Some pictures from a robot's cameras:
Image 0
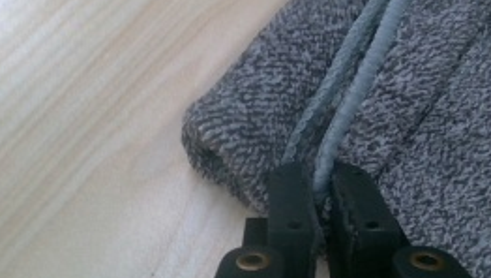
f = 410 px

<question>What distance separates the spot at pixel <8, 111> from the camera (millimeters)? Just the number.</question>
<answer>146</answer>
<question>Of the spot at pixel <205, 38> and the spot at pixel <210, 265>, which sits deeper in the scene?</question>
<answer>spot at pixel <205, 38></answer>
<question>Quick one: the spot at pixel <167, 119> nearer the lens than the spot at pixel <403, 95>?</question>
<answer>no</answer>
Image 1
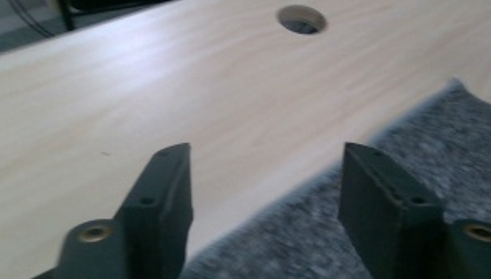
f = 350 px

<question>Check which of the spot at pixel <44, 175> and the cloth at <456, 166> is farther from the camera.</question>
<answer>cloth at <456, 166></answer>
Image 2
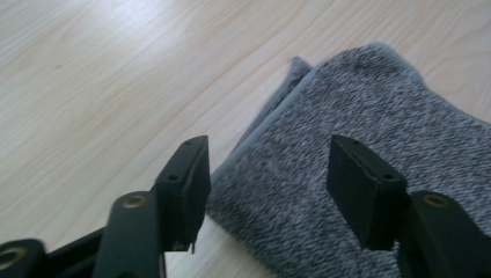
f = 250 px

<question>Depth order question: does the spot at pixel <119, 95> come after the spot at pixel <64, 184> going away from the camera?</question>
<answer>yes</answer>
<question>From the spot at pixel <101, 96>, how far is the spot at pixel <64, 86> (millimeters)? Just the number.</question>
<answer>30</answer>
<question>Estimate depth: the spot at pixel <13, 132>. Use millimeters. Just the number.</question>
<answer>167</answer>
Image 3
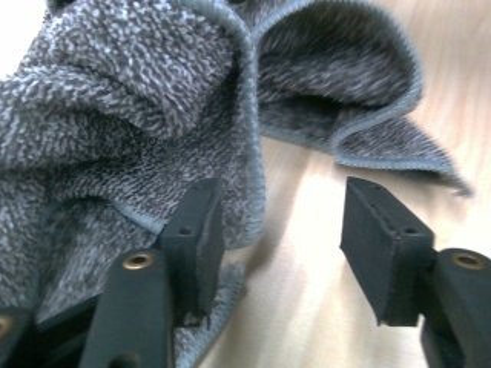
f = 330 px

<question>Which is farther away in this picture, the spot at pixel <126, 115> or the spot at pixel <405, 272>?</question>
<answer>spot at pixel <126, 115></answer>
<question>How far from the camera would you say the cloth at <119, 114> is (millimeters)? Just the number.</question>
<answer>90</answer>
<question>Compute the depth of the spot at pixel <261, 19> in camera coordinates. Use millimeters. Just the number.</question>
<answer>117</answer>
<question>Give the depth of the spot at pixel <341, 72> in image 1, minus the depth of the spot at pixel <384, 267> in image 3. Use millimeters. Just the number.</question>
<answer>232</answer>
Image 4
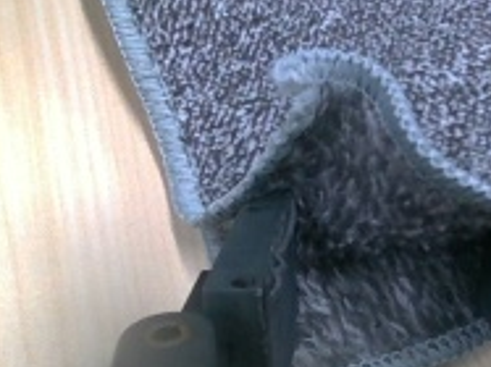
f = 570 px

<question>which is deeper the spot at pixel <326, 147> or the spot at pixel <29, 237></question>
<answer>spot at pixel <29, 237></answer>
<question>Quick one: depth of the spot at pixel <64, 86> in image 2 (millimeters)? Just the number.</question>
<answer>180</answer>
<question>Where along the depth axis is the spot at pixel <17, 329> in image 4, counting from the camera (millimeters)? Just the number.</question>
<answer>120</answer>
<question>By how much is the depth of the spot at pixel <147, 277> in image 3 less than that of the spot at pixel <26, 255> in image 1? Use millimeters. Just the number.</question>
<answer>115</answer>
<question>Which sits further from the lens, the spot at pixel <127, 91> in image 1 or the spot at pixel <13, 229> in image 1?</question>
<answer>spot at pixel <127, 91> in image 1</answer>
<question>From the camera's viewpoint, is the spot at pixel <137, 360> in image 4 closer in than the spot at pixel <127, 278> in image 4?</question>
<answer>yes</answer>
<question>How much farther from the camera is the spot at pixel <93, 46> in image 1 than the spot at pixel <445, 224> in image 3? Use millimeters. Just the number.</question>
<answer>149</answer>
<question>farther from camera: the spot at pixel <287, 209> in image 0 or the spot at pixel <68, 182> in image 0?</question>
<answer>spot at pixel <68, 182> in image 0</answer>
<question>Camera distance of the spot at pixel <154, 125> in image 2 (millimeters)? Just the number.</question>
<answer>168</answer>
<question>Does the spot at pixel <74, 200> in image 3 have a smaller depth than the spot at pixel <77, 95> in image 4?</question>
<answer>yes</answer>
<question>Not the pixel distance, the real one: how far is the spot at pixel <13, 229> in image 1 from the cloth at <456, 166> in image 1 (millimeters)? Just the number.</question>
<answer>286</answer>
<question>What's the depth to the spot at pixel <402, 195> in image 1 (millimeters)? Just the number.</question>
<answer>75</answer>
